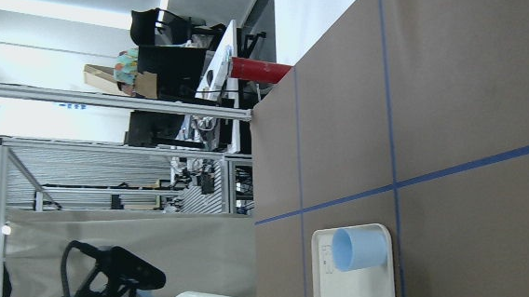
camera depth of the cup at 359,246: 72 cm
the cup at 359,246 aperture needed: 10 cm
